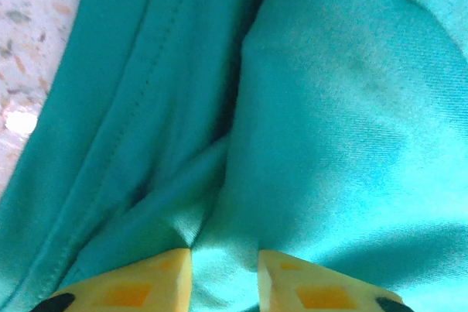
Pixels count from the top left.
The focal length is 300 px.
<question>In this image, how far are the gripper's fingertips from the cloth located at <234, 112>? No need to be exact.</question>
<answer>5 centimeters</answer>
